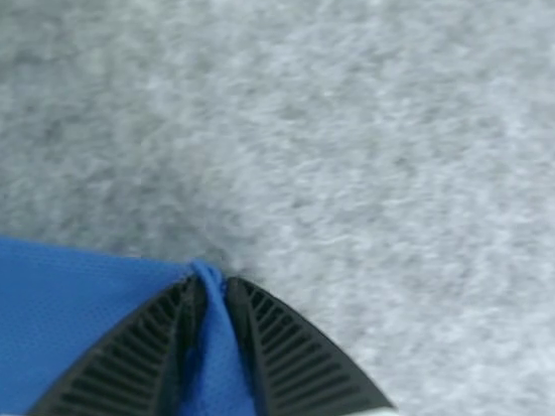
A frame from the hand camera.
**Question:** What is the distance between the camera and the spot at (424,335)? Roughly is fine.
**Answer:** Roughly 5in.

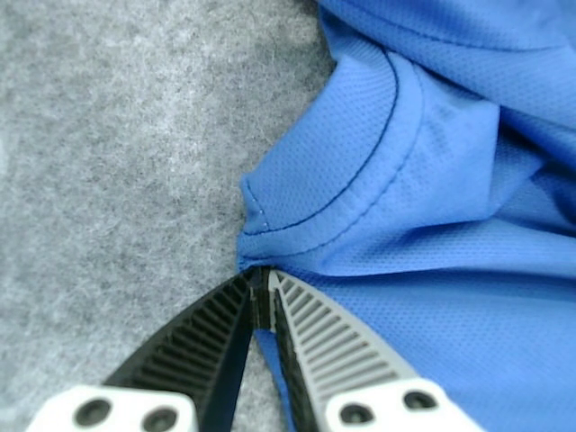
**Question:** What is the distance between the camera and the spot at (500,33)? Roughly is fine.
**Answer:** Roughly 5in.

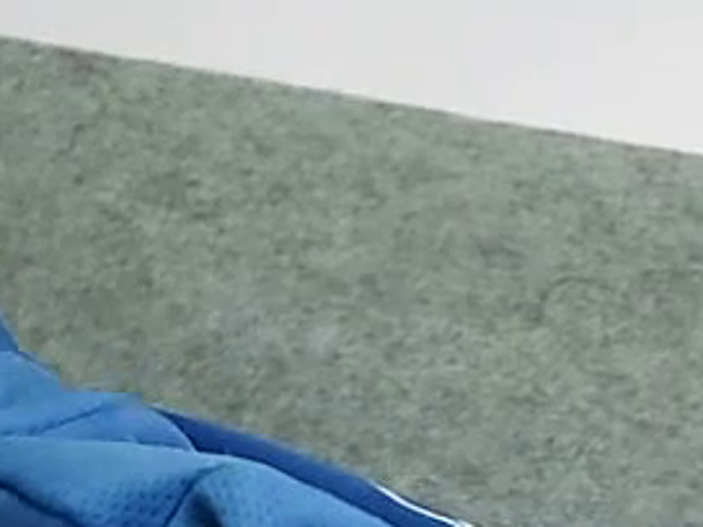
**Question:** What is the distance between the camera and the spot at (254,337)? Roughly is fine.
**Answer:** Roughly 13in.

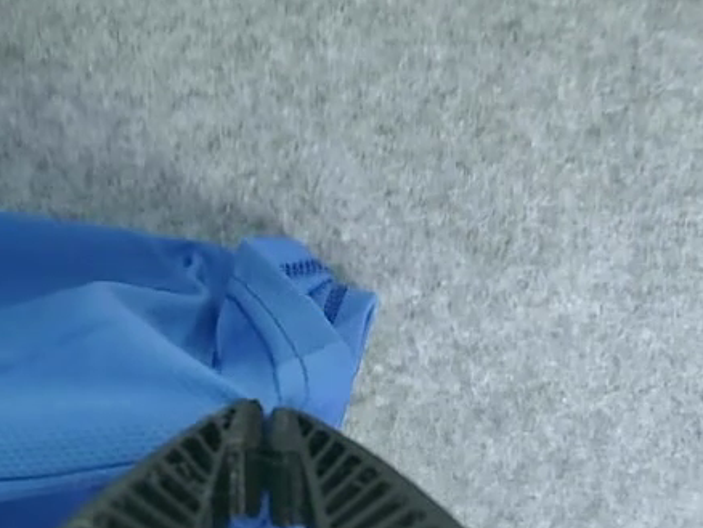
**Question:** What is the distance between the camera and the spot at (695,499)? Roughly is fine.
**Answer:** Roughly 10in.

